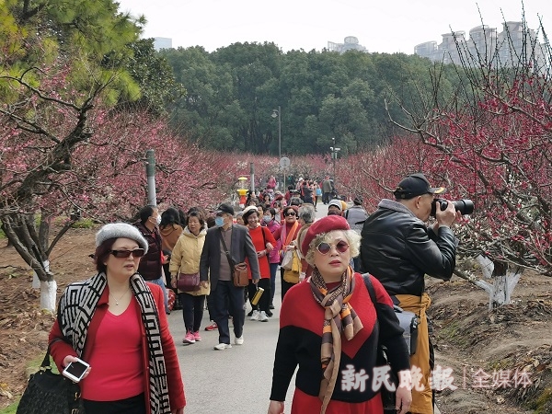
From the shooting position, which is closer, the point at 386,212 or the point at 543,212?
the point at 386,212

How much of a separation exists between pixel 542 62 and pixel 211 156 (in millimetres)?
24262

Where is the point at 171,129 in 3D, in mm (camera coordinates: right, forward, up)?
(-3623, 27797, 2697)

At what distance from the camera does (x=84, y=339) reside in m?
4.00

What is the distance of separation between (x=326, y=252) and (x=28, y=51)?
10.3m

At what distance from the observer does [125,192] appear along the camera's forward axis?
15773 mm

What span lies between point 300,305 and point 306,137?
69948mm

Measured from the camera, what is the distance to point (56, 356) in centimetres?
405

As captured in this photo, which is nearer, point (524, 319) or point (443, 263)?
point (443, 263)

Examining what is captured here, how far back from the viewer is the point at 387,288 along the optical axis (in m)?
4.52

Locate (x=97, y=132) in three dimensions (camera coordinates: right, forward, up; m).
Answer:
(-2.98, 13.42, 1.26)

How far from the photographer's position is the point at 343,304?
12.2 ft

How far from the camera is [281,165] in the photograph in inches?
1383

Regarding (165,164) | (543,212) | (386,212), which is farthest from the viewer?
(165,164)

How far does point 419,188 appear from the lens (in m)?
4.66

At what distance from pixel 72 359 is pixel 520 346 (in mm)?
5837

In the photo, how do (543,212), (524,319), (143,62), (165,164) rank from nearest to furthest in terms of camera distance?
(543,212)
(524,319)
(165,164)
(143,62)

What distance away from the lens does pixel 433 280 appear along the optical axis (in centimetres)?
1482

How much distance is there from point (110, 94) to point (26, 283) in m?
4.99

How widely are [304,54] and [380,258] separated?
250 ft

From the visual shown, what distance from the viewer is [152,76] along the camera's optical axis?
29547mm

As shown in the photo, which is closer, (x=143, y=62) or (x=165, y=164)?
(x=165, y=164)

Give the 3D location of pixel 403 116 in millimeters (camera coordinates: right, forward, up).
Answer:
(9388, 59031, 6676)
